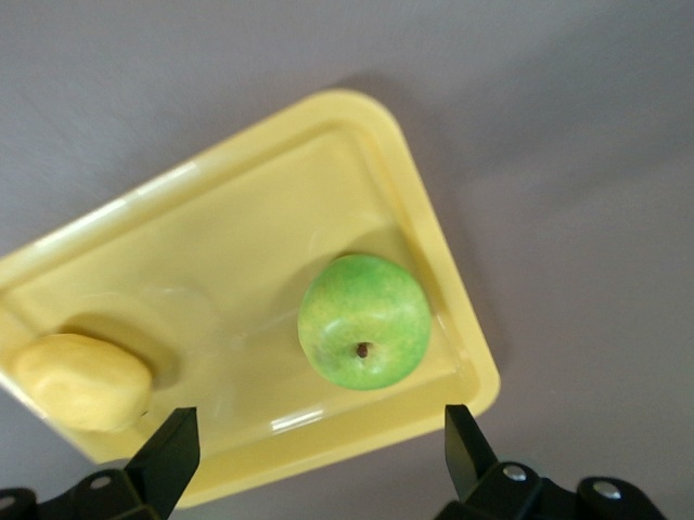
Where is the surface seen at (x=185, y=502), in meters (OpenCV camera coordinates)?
(-0.149, 0.219, 0.379)

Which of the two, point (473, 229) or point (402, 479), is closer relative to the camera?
point (473, 229)

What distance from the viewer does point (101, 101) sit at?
240mm

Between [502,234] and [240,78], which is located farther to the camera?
[502,234]

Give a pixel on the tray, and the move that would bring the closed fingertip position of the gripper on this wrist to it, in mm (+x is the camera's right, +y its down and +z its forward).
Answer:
[271, 217], offset (-40, -89, 108)

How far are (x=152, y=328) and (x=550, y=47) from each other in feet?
1.053

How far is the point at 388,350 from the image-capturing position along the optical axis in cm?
23.8

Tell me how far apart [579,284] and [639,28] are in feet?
0.536

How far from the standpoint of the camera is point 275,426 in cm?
36.9

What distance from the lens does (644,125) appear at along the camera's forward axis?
0.249 m

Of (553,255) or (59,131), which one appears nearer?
(59,131)

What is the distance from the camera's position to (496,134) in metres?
0.251

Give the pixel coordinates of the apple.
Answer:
(364, 320)

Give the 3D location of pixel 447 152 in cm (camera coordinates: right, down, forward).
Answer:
(6.0, -6.7, 25.6)

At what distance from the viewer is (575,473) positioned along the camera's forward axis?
411mm

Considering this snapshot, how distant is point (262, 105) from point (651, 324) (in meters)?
0.326

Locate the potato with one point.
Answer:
[82, 381]

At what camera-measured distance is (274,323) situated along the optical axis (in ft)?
1.028

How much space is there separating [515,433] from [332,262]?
24.6 cm

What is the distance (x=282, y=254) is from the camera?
28.5cm
